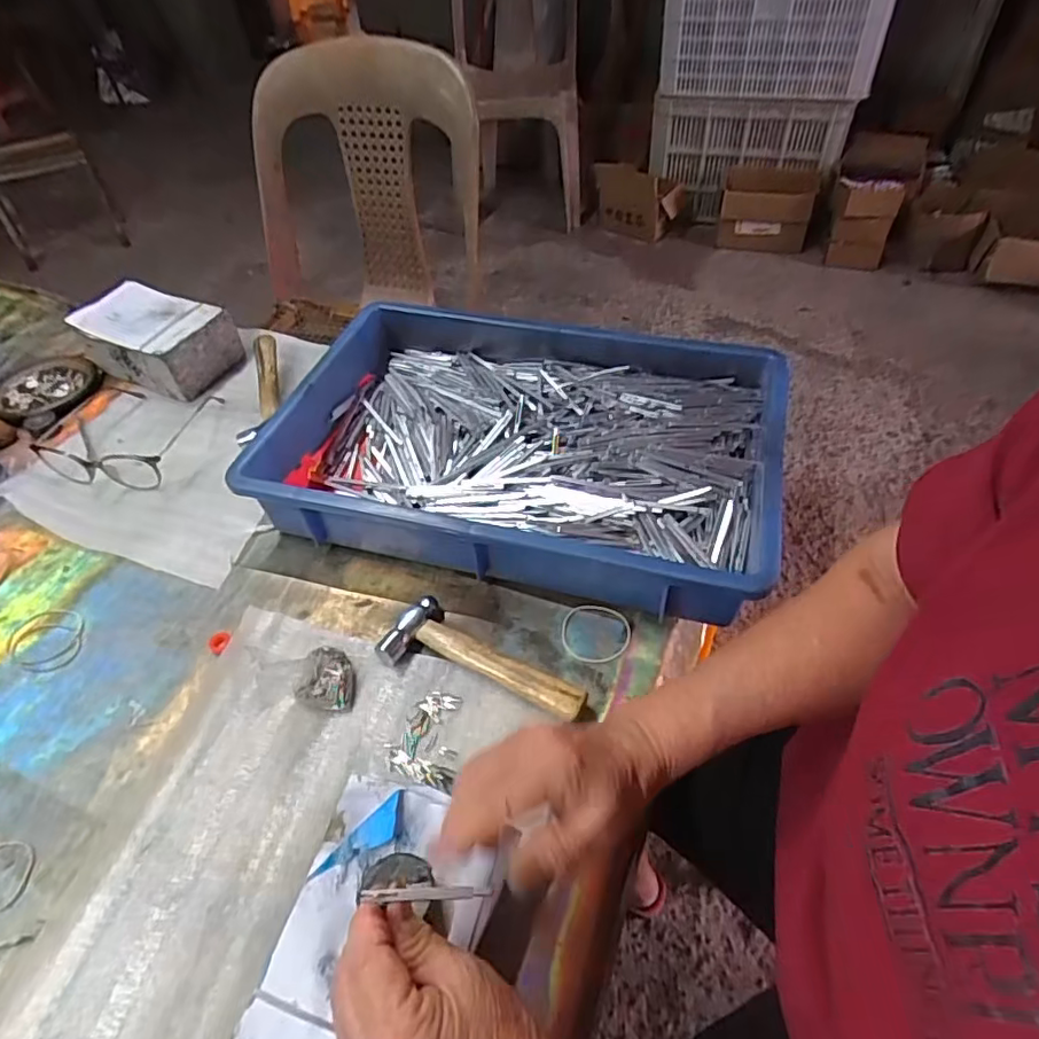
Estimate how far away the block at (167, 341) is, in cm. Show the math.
Edge pixels: (71, 311), (237, 366)
Physical span ≈ 20.2 cm
Span in pixels = sqrt((237 - 71)^2 + (366 - 311)^2) = 175 px
Focal length ≈ 640 px
Distance from the camera = focal length * physical span / span in pixels = 640 * 20.2 / 175 = 73.9 cm
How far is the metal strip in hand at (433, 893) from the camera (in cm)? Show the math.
Edge pixels: (358, 899), (490, 890)
Physical span ≈ 5.9 cm
Span in pixels = sqrt((490 - 358)^2 + (899 - 890)^2) = 132 px
Distance from the camera = focal length * physical span / span in pixels = 640 * 5.9 / 132 = 28.6 cm
